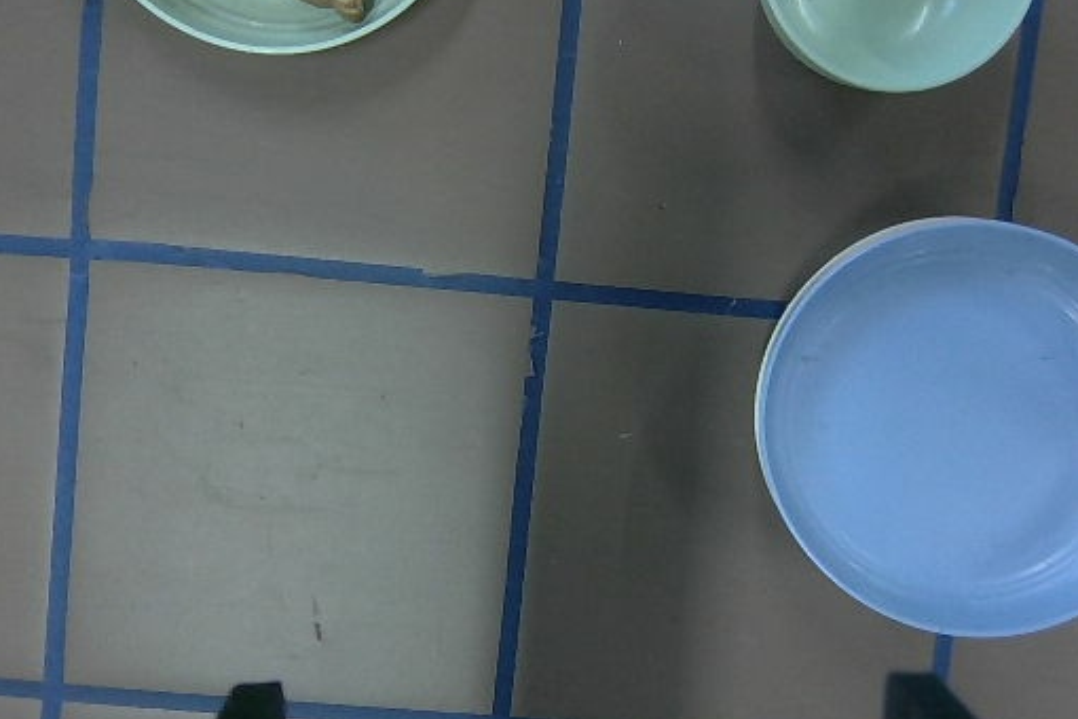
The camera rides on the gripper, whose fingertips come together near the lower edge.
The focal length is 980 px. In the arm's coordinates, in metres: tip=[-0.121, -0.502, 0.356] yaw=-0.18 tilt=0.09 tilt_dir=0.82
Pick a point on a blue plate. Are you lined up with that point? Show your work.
Blue plate: at (973, 419)
Going straight down, the gripper lands at: (500, 429)
Error right in the picture ≈ 0.252 m
Error up in the picture ≈ -0.001 m
Picture right, in the arm's axes = (cos(yaw), sin(yaw)) = (cos(-0.18), sin(-0.18)) = (0.984, -0.179)
Picture up, in the arm's axes = (-sin(yaw), cos(yaw)) = (0.179, 0.984)
Move = error right * picture right + error up * picture up = 0.252 * (0.984, -0.179) + (-0.001) * (0.179, 0.984) = (0.248, -0.046) m
Target = tip + move = (-0.121, -0.502) + (0.248, -0.046) = (0.127, -0.548) m
Length of the move = sqrt(0.248^2 + (-0.046)^2) = 0.252 m
Lined up (within 0.02 m)? 0.252 >= 0.02, so no
